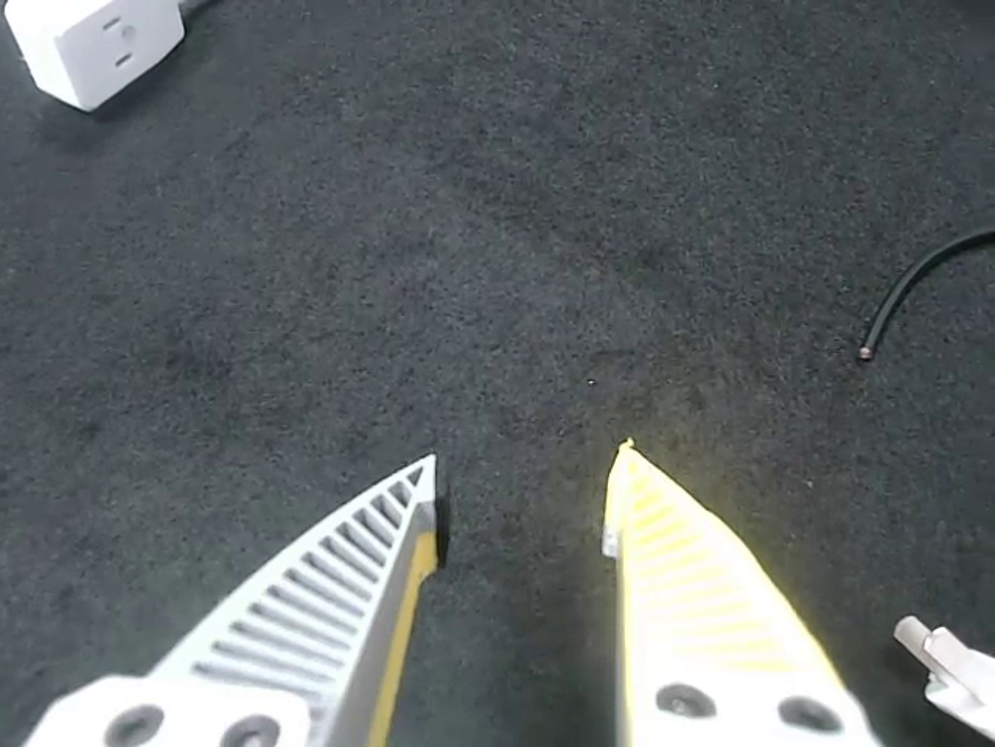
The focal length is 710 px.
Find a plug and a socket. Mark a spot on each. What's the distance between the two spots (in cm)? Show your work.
Plug: at (949, 662), depth ≈ 14.4 cm
Socket: at (94, 47), depth ≈ 19.9 cm
Gap across the image ≈ 25.4 cm
Depth gap = 19.9 − 14.4 = 5.5 cm
Distance = √(gap across the image² + depth gap²) = √(25.4² + 5.5²) = 26.0 cm
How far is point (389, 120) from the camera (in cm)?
22.5
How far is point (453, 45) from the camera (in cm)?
24.3
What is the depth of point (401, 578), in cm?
10.3
